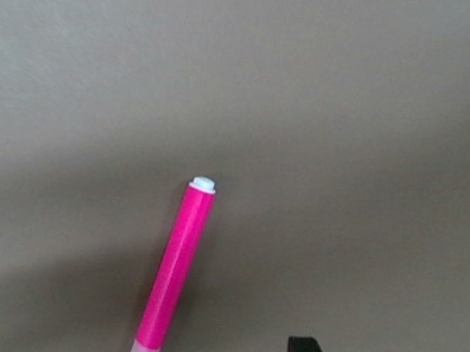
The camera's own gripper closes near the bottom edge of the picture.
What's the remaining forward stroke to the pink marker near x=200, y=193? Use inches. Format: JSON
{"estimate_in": 4.9}
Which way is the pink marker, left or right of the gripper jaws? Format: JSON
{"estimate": "right"}
